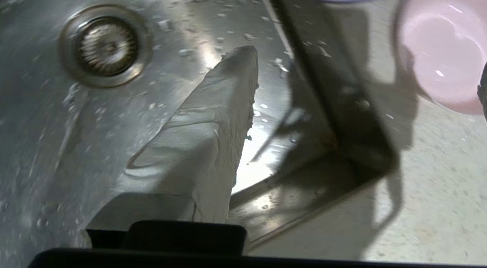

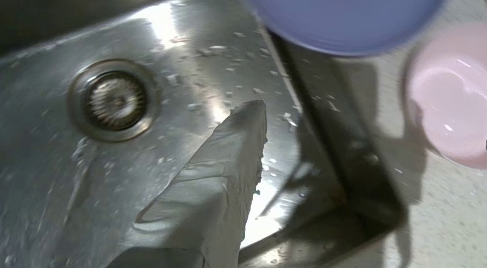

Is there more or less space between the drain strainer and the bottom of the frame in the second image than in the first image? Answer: less
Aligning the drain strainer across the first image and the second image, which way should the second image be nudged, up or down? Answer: up
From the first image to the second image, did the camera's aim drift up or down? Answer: up
